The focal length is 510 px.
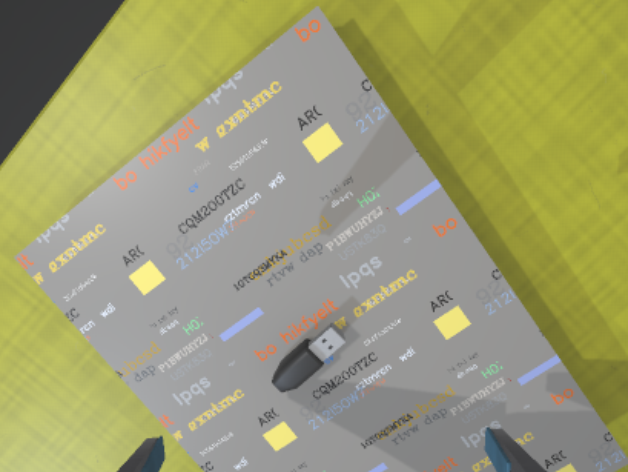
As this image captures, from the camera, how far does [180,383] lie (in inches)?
8.06

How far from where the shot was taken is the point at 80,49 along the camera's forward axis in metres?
1.003

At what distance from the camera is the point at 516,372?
20.0cm

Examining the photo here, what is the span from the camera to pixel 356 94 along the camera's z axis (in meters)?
0.184

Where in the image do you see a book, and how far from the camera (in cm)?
(294, 257), 19.4 cm

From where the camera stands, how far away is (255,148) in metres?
0.188

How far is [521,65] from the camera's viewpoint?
20.1 centimetres

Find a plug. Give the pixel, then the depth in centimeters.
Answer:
(307,358), 18.8 centimeters

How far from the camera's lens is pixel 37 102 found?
102.2 cm

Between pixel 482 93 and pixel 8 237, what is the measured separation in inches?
8.01

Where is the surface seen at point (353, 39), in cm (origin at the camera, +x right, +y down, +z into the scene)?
(1.5, -7.4, 20.1)

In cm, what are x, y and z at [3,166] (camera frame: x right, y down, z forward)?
(-12.8, -2.8, 21.3)

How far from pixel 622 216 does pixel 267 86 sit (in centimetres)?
15.0

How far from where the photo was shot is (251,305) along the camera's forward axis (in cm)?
19.8
